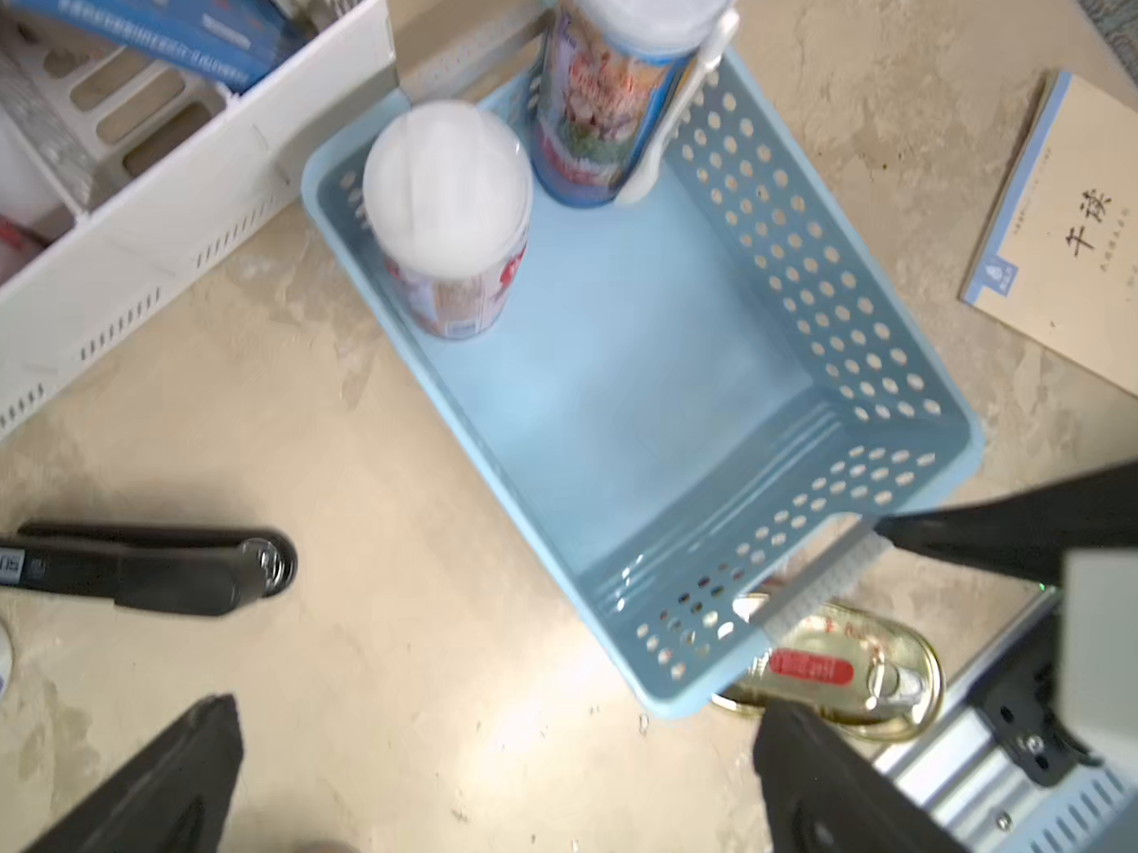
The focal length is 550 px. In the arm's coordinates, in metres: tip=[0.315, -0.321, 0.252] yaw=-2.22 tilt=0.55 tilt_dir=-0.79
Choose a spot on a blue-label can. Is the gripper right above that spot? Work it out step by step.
Blue-label can: at (629, 69)
Where the gripper would land: (472, 537)
Error right in the image ≈ 0.058 m
Error up in the image ≈ 0.185 m
Image right, in the arm's axes = (cos(yaw), sin(yaw)) = (cos(-2.22), sin(-2.22)) = (-0.605, -0.797)
Image up, in the arm's axes = (-sin(yaw), cos(yaw)) = (0.797, -0.605)
Move = error right * image right + error up * image up = 0.058 * (-0.605, -0.797) + 0.185 * (0.797, -0.605) = (0.112, -0.158) m
Goal = tip + move = (0.315, -0.321) + (0.112, -0.158) = (0.427, -0.479) m
Length of the move = sqrt(0.112^2 + (-0.158)^2) = 0.194 m
Lined up (within 0.02 m)? 0.194 >= 0.02, so no
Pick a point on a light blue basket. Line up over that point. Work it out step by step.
Light blue basket: at (635, 349)
Where the gripper would land: (472, 537)
Error right in the image ≈ 0.100 m
Error up in the image ≈ 0.108 m
Image right, in the arm's axes = (cos(yaw), sin(yaw)) = (cos(-2.22), sin(-2.22)) = (-0.605, -0.797)
Image up, in the arm's axes = (-sin(yaw), cos(yaw)) = (0.797, -0.605)
Move = error right * image right + error up * image up = 0.100 * (-0.605, -0.797) + 0.108 * (0.797, -0.605) = (0.026, -0.145) m
Goal = tip + move = (0.315, -0.321) + (0.026, -0.145) = (0.341, -0.466) m
Length of the move = sqrt(0.026^2 + (-0.145)^2) = 0.147 m
Lined up already (within 0.02 m)? 0.147 >= 0.02, so no
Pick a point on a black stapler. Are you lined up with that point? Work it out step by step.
Black stapler: at (134, 565)
Where the gripper would land: (472, 537)
Error right in the image ≈ -0.164 m
Error up in the image ≈ -0.003 m
Image right, in the arm's axes = (cos(yaw), sin(yaw)) = (cos(-2.22), sin(-2.22)) = (-0.605, -0.797)
Image up, in the arm's axes = (-sin(yaw), cos(yaw)) = (0.797, -0.605)
Move = error right * image right + error up * image up = -0.164 * (-0.605, -0.797) + (-0.003) * (0.797, -0.605) = (0.097, 0.133) m
Goal = tip + move = (0.315, -0.321) + (0.097, 0.133) = (0.412, -0.188) m
Length of the move = sqrt(0.097^2 + 0.133^2) = 0.165 m
Lined up (within 0.02 m)? 0.165 >= 0.02, so no
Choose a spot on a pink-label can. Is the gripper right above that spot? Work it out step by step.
Pink-label can: at (450, 222)
Where the gripper would land: (472, 537)
Error right in the image ≈ -0.011 m
Error up in the image ≈ 0.126 m
Image right, in the arm's axes = (cos(yaw), sin(yaw)) = (cos(-2.22), sin(-2.22)) = (-0.605, -0.797)
Image up, in the arm's axes = (-sin(yaw), cos(yaw)) = (0.797, -0.605)
Move = error right * image right + error up * image up = -0.011 * (-0.605, -0.797) + 0.126 * (0.797, -0.605) = (0.107, -0.067) m
Goal = tip + move = (0.315, -0.321) + (0.107, -0.067) = (0.422, -0.388) m
Length of the move = sqrt(0.107^2 + (-0.067)^2) = 0.126 m
Lined up (within 0.02 m)? 0.126 >= 0.02, so no
